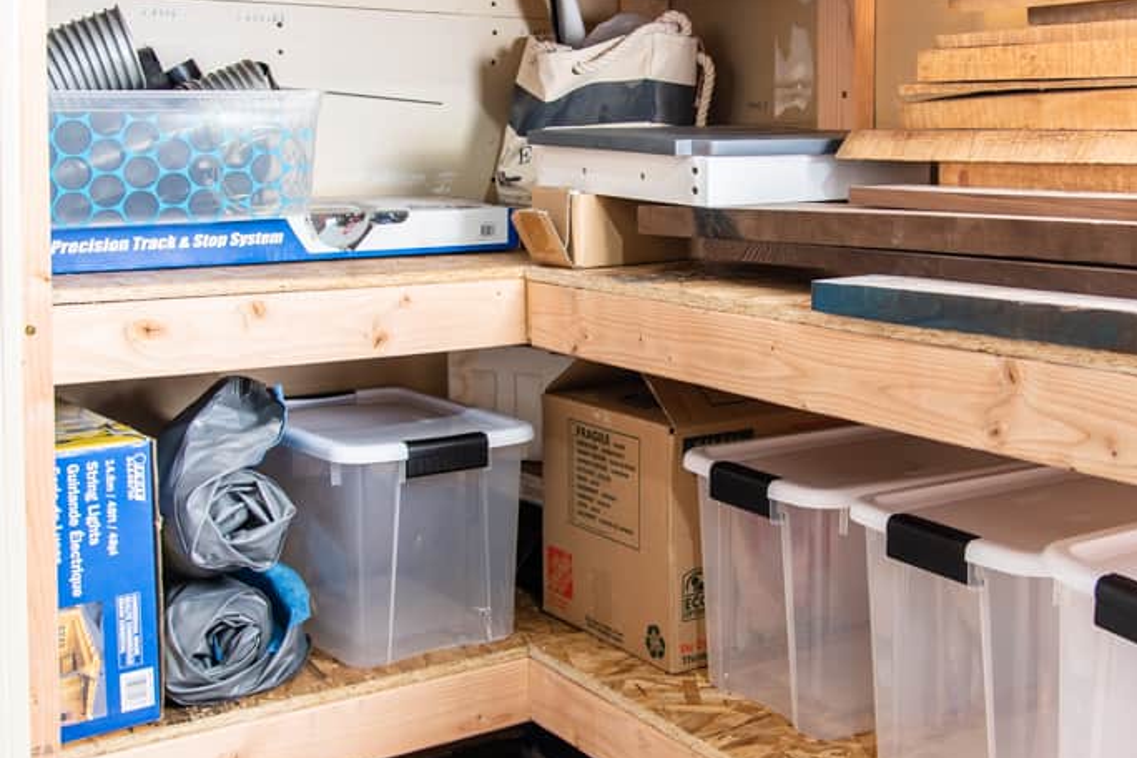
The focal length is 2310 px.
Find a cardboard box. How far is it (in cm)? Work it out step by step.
Position in the image: (103, 574)
Opposite edges: (100, 418), (108, 728)
Size in the image = √((108 - 100)² + (728 - 418)²) = 310 px
Real size ≈ 29.5 cm
Depth = focal length · real size / size in the image = 2310 · 29.5 / 310 = 219.8 cm
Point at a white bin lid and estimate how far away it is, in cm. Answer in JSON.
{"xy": [1026, 516], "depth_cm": 201.4}
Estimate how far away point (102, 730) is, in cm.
222.4
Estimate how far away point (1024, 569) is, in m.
1.89
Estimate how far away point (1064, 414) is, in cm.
172.3
